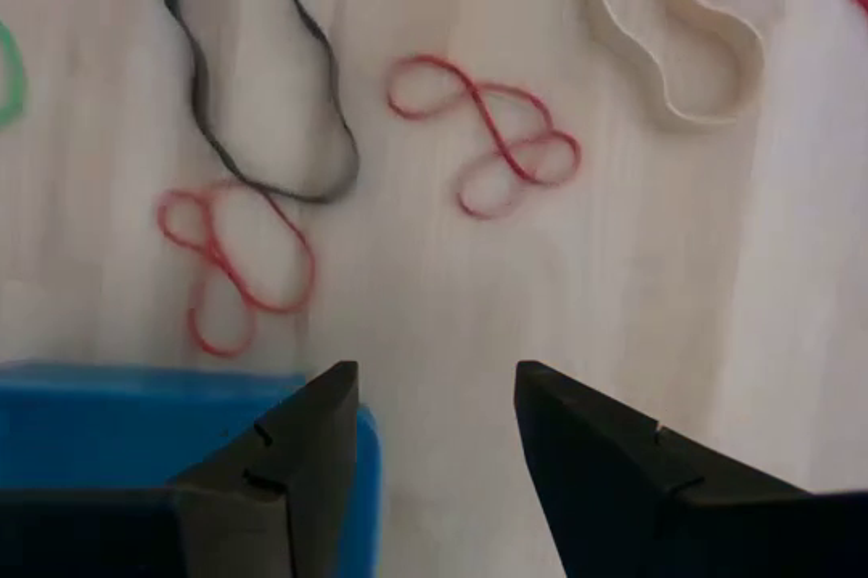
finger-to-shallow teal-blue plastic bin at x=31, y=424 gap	21.7 cm
